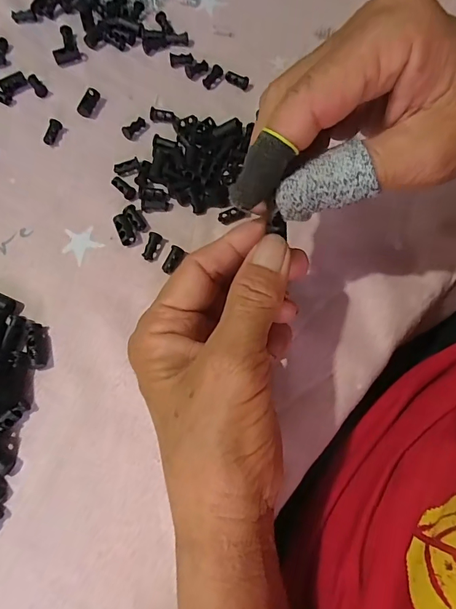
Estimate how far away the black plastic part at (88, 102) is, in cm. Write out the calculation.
Edges: (95, 89), (81, 116)
True size: about 2.1 cm
Size in pixels = sqrt((95 - 81)^2 + (116 - 89)^2) = 30 px
Focal length: about 410 px
Depth = focal length * true size / size in pixels = 410 * 2.1 / 30 = 28.7 cm
